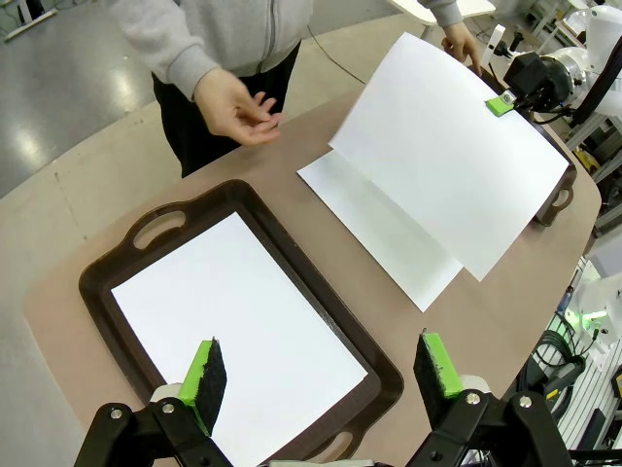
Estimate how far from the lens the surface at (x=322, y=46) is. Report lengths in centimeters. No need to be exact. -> 206 centimeters.
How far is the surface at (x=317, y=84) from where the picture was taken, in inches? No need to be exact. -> Depth: 75 inches.
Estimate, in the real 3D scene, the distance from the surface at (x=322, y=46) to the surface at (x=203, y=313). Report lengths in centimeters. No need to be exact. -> Roughly 211 centimeters in a straight line.
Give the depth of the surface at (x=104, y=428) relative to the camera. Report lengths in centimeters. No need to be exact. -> Maybe 8 centimeters.
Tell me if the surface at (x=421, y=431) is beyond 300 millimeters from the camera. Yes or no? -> Yes.
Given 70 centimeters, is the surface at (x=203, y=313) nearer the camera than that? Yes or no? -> Yes.
